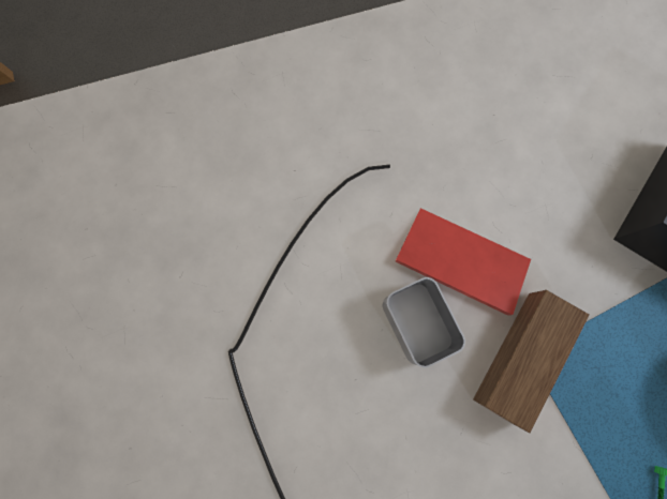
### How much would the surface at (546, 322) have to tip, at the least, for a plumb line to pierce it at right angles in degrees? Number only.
0

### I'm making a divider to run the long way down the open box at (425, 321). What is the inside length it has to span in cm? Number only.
8

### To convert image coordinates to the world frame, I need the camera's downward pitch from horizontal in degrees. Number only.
79

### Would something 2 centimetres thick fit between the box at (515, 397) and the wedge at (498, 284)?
no

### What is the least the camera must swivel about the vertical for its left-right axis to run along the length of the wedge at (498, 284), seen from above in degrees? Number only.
26

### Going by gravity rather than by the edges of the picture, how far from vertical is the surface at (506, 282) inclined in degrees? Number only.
78

